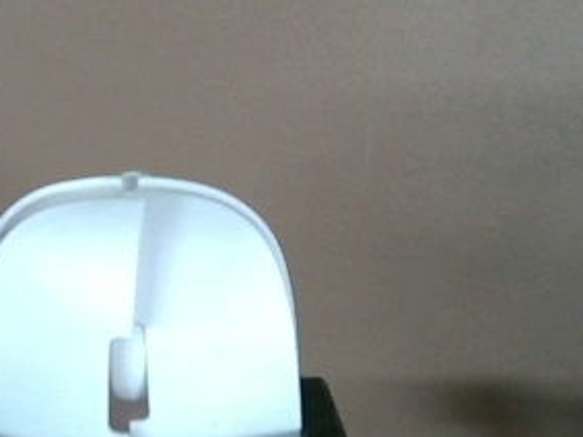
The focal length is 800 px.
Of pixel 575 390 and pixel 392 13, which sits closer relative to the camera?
pixel 392 13

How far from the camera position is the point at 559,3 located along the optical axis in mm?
343

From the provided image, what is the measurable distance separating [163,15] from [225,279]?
212 mm

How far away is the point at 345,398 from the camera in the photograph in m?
0.36

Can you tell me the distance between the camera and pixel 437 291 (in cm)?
35.9

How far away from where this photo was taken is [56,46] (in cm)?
31.4

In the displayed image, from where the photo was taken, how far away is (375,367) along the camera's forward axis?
0.36m

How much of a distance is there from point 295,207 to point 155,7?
4.02 inches

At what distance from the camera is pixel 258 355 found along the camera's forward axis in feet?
0.44

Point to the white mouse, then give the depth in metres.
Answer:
(136, 297), 0.129 metres

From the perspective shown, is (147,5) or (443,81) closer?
(147,5)

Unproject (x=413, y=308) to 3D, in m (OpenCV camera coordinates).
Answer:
(0.051, 0.038, 0.359)

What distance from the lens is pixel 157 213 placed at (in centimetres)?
13.0

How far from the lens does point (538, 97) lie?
35.0 centimetres

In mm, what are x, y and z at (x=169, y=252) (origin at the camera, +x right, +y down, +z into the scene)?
(-20, 5, 130)

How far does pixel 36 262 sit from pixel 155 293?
0.78 inches

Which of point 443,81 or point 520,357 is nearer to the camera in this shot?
point 443,81

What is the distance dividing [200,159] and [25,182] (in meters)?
0.07
